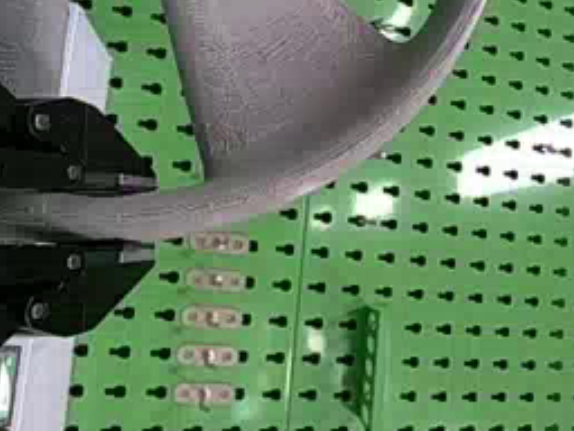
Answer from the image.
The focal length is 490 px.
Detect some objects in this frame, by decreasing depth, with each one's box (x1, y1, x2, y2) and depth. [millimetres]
1. beige metal hook plate: [188, 233, 251, 256], 650 mm
2. beige metal hook plate: [186, 269, 247, 292], 642 mm
3. beige metal hook plate: [182, 305, 244, 330], 640 mm
4. beige metal hook plate: [177, 346, 240, 368], 633 mm
5. beige metal hook plate: [175, 384, 235, 409], 631 mm

